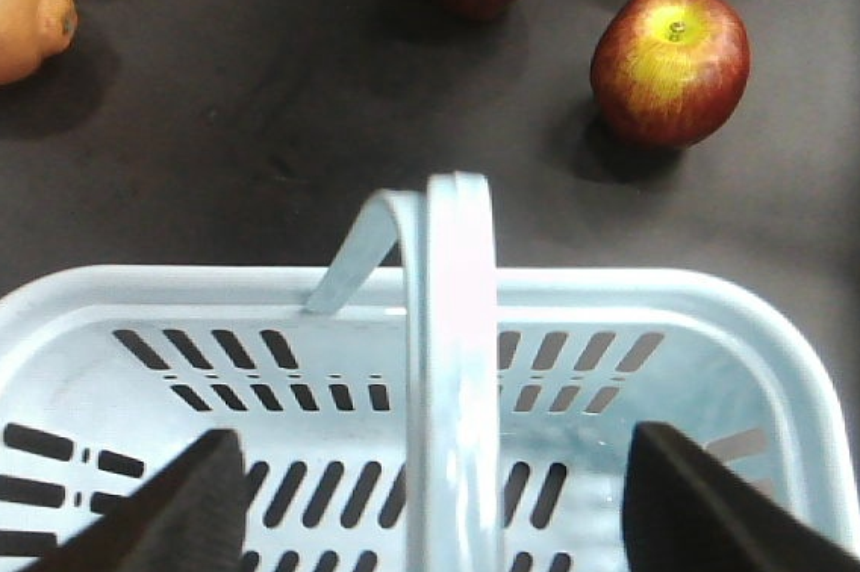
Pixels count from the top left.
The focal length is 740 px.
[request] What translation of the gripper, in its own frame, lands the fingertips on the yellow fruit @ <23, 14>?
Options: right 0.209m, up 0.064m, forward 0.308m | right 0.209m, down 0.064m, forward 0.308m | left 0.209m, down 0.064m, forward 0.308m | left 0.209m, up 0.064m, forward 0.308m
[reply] left 0.209m, up 0.064m, forward 0.308m
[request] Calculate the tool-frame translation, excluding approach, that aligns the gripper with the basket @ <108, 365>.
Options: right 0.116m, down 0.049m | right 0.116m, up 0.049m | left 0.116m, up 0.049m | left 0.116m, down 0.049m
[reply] left 0.116m, down 0.049m
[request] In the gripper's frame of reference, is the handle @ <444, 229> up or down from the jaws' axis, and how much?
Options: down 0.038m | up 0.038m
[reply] up 0.038m
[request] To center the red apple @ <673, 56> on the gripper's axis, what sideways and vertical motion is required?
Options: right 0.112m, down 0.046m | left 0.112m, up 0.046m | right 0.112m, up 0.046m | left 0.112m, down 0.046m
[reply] right 0.112m, up 0.046m
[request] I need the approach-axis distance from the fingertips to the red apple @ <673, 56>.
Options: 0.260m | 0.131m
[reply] 0.260m
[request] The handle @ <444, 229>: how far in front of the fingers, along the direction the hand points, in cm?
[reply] 1.2cm.
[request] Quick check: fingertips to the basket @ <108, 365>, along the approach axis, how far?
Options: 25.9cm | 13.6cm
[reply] 13.6cm
